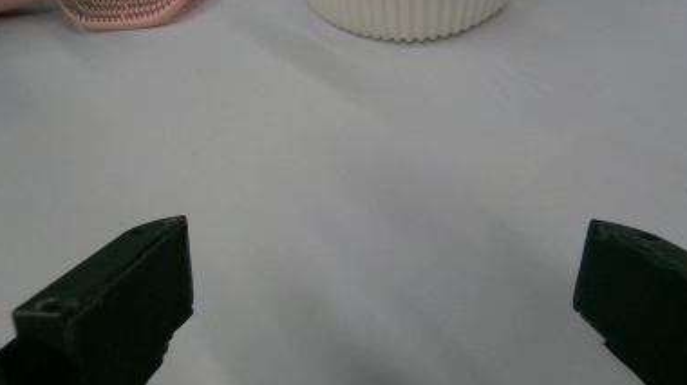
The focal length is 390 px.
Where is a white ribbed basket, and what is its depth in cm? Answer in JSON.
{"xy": [400, 11], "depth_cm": 22.3}
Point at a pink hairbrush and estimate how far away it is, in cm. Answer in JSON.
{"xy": [105, 4], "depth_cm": 30.7}
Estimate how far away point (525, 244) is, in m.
0.152
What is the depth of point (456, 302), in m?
0.143
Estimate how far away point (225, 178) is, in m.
0.196
